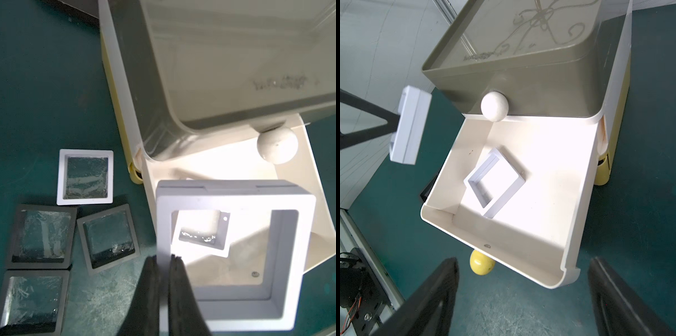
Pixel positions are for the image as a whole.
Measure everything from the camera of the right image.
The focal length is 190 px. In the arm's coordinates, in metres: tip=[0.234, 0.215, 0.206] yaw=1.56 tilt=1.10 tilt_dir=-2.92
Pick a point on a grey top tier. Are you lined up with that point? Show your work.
Grey top tier: at (535, 85)
Where the gripper would land if it went straight down: (557, 284)
Gap right in the picture ≈ 0.013 m, ignoring height (the point only appears left of the landing spot because of the viewpoint)
Gap up in the picture ≈ 0.137 m
Picture right, in the arm's axes = (cos(yaw), sin(yaw)) = (cos(1.56), sin(1.56)) = (0.011, 1.000)
Picture up, in the arm's axes = (-sin(yaw), cos(yaw)) = (-1.000, 0.011)
Move = gap right × picture right + gap up × picture up = 0.013 × (0.011, 1.000) + 0.137 × (-1.000, 0.011) = (-0.137, 0.015) m
New position = tip + move = (0.234, 0.215) + (-0.137, 0.015) = (0.097, 0.230) m
Length of the move = √((-0.137)² + 0.015²) = 0.138 m
Lined up (within 0.02 m)? 0.138 ≥ 0.02, so no
